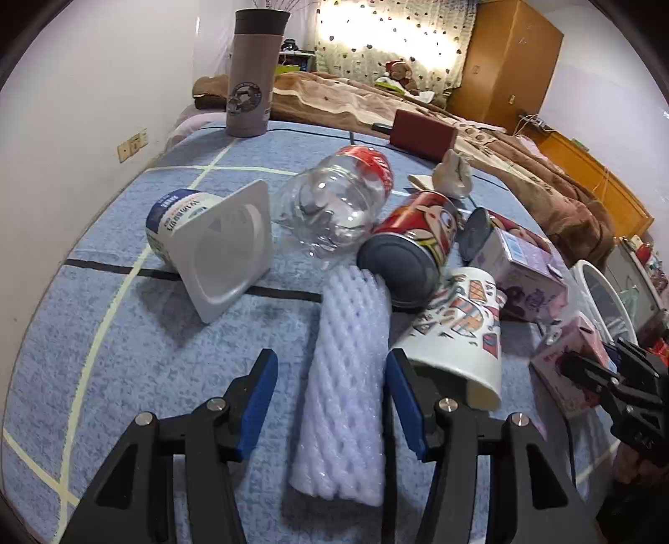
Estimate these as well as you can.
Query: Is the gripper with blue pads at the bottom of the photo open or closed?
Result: It is open
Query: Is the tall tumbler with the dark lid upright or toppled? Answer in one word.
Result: Upright
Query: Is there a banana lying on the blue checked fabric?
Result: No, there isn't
Query: How far does the camera sit from the patterned paper cup at x=456, y=339 in inches? Round it. Leave out the unit.
Result: 4
